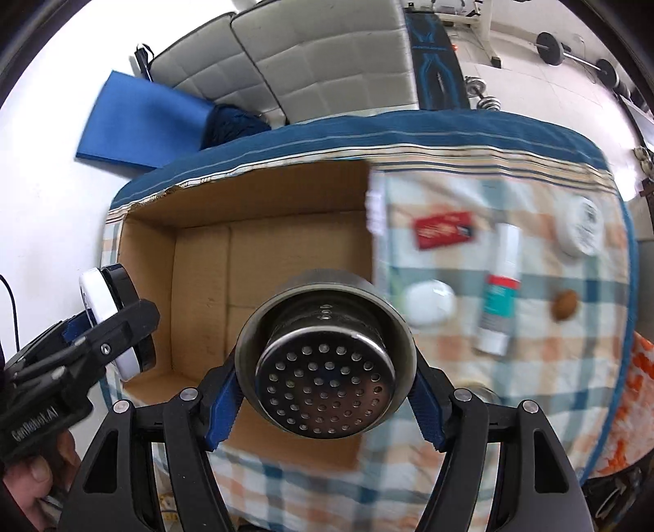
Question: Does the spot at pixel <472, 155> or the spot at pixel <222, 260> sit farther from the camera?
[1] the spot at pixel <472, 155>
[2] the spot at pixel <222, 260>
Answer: 2

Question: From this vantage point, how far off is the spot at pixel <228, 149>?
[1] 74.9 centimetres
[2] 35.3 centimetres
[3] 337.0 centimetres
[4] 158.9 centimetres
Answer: 2

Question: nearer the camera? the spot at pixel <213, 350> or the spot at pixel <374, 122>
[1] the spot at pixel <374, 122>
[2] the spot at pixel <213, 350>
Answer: 1

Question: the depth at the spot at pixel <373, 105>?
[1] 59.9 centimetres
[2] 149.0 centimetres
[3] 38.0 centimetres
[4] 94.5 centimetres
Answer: 1

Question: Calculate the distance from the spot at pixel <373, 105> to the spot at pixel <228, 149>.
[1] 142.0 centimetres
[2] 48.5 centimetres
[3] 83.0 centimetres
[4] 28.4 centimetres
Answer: 2

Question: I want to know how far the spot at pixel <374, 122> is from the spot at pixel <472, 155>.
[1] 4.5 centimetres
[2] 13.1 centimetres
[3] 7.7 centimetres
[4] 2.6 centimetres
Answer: 2

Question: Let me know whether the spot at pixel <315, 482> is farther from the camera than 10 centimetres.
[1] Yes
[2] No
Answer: 1

